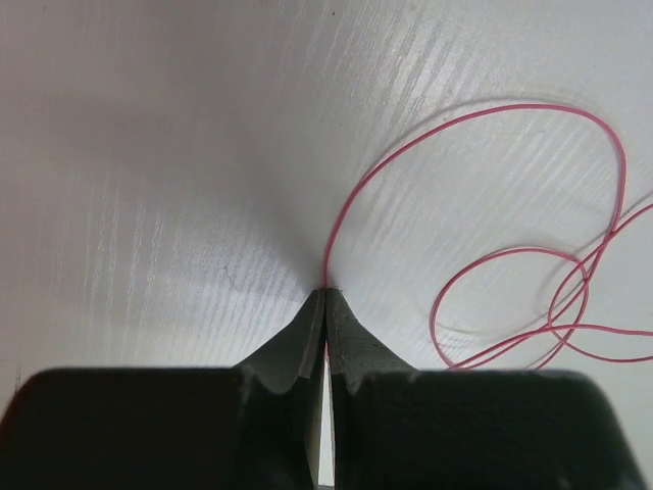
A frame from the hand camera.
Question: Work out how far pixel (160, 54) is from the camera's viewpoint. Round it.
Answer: About 10 centimeters.

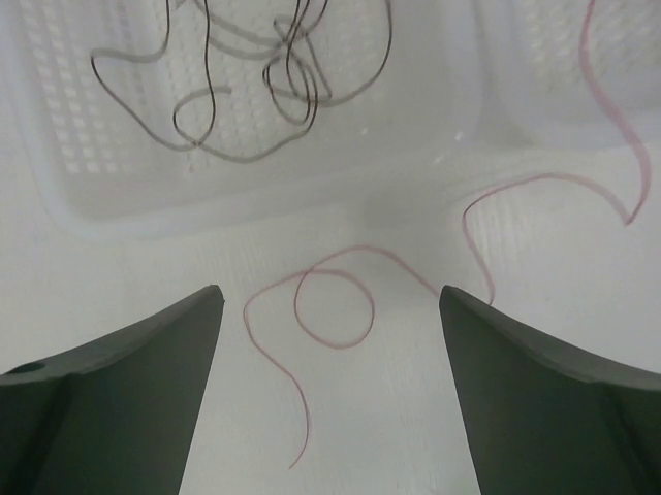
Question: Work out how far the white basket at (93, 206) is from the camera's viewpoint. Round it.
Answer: About 26 centimeters.

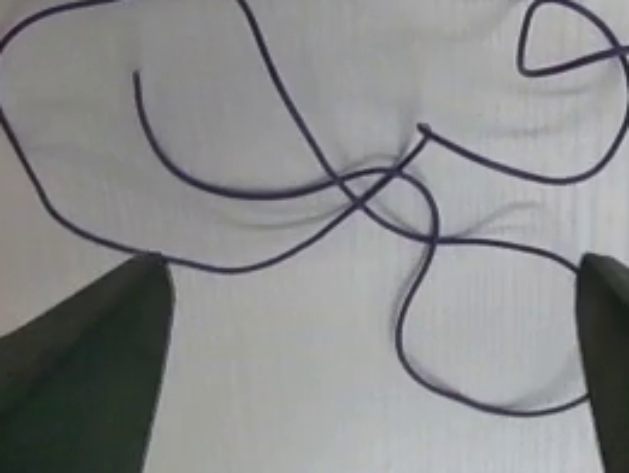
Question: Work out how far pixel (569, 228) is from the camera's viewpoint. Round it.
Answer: About 28 centimeters.

